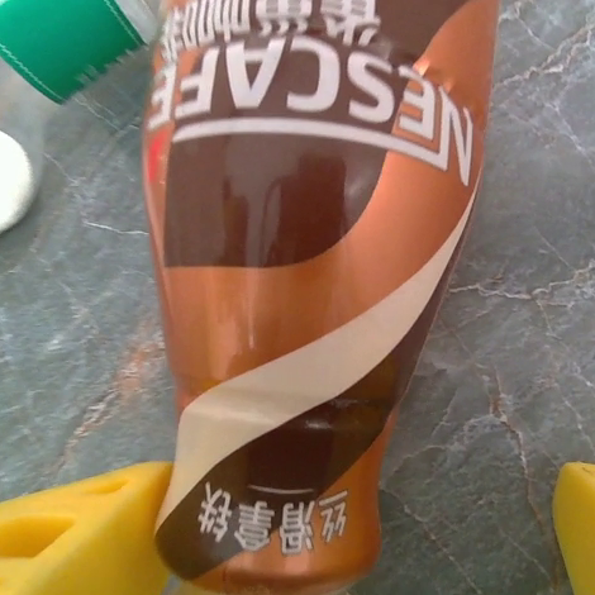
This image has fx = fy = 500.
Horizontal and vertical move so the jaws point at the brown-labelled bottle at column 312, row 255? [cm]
left 0.7 and up 5.0
